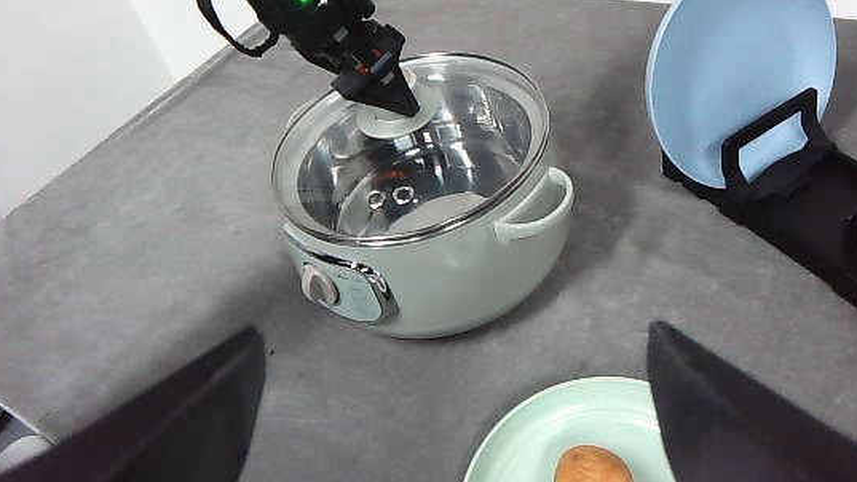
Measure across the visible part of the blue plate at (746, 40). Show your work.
True size ≈ 19.1 cm
Opposite edges: (653, 125), (824, 1)
Size in pixels = √((824 − 653)² + (125 − 1)²) = 211 px
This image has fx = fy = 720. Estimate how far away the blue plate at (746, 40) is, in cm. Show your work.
Distance = focal length × true size ÷ size in pixels = 720 × 19.1 ÷ 211 = 65.2 cm
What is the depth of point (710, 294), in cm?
59.1
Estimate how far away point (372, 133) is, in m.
0.576
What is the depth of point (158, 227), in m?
0.818
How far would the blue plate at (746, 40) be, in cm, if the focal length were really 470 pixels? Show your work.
Distance = focal length × true size ÷ size in pixels = 470 × 19.1 ÷ 211 = 42.5 cm
